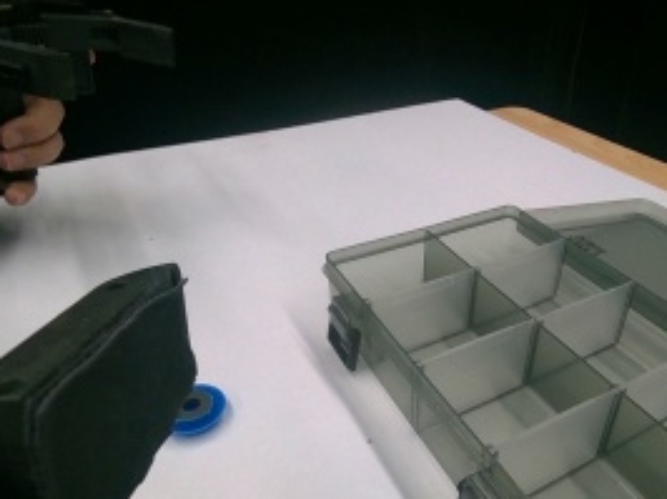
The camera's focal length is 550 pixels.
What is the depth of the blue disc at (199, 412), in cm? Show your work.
Real size ≈ 2.4 cm
Opposite edges: (186, 435), (215, 387)
Size in the image = √((215 − 186)² + (435 − 387)²) = 56 px
Distance from the camera = focal length × real size / size in the image = 550 × 2.4 / 56 = 23.6 cm
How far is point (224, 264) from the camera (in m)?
0.360
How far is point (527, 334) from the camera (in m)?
0.250
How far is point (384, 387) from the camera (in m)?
0.267
